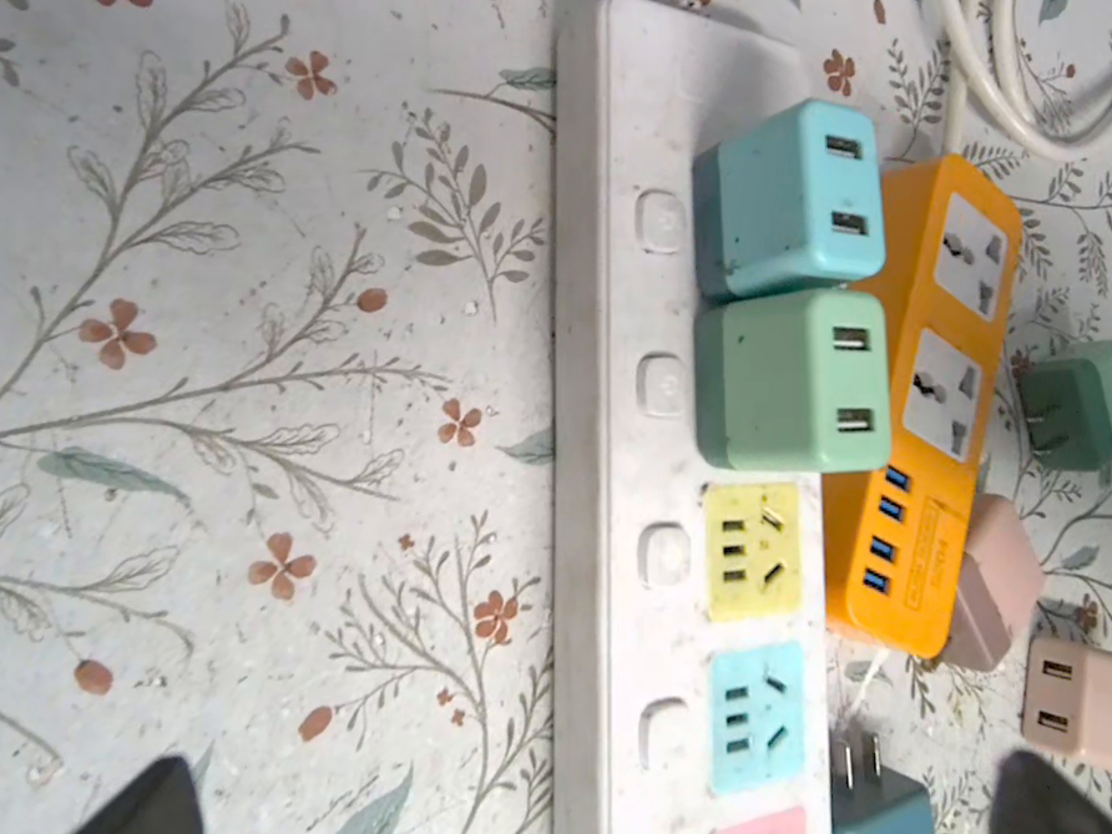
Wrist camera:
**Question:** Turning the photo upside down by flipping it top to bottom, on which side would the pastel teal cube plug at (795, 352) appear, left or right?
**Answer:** Right.

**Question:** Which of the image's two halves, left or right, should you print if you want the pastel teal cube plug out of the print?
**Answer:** Left.

